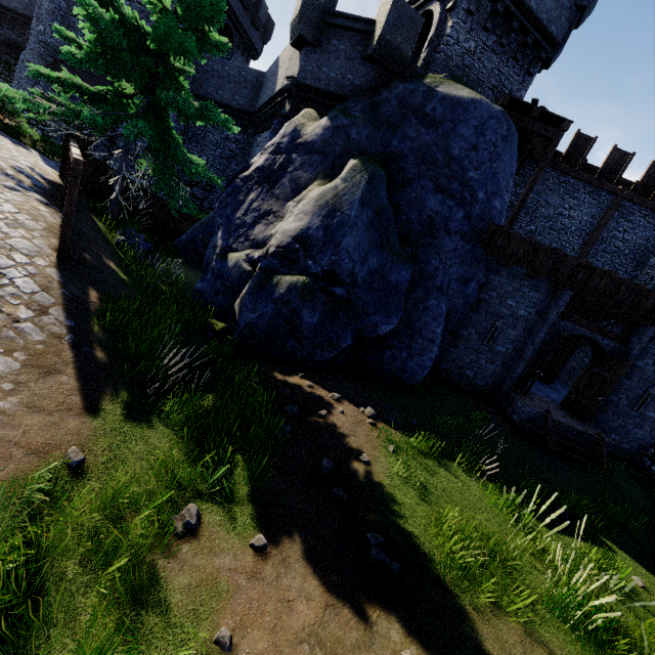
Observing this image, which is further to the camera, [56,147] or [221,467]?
[56,147]

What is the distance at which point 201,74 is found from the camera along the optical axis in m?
23.1

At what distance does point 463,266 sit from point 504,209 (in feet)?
10.0

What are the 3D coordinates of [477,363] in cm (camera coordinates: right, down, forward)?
(571, 138, 1248)

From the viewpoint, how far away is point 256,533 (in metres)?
4.15

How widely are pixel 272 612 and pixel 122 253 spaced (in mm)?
9834

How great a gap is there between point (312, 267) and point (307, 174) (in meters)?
3.82

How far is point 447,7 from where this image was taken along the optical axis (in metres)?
12.9

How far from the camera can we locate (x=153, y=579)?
3279 mm

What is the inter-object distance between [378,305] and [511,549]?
6.17 m

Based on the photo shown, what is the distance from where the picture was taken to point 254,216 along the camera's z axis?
10.8 metres

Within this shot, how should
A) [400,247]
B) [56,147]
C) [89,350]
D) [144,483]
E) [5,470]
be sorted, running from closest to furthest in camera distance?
[5,470] → [144,483] → [89,350] → [400,247] → [56,147]

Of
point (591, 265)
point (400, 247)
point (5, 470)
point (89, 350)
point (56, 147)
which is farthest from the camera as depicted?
point (56, 147)

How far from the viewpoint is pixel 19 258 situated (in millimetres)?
5750

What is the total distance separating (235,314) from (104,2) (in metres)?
9.13

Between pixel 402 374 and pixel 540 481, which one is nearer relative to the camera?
pixel 540 481

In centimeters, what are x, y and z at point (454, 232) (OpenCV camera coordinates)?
(424, -315, 1090)

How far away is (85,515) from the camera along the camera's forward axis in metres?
3.43

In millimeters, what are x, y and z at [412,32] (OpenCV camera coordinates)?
(3025, -10452, 11594)

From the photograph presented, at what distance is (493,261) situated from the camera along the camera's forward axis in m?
11.5

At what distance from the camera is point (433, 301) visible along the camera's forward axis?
422 inches

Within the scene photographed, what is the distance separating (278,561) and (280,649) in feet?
2.76

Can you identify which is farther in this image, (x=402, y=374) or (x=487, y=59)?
(x=487, y=59)
